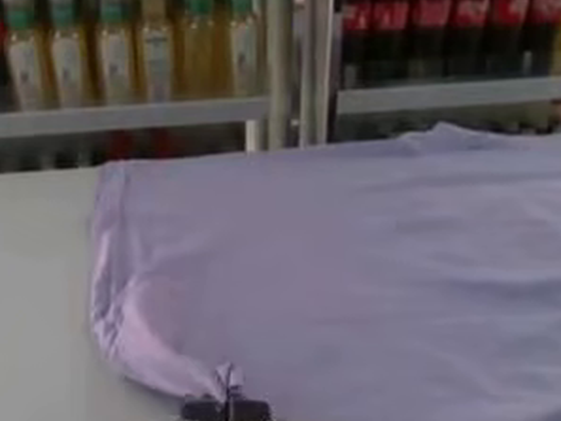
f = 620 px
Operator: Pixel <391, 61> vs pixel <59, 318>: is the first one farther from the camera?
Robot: yes
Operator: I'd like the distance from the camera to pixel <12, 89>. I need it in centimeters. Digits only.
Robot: 99.2
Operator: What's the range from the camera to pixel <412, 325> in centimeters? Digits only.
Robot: 34.5
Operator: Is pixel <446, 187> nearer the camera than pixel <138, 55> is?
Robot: yes
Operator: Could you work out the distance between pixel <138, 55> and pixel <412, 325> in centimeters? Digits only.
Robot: 80.9
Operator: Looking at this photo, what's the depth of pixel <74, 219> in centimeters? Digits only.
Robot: 44.4
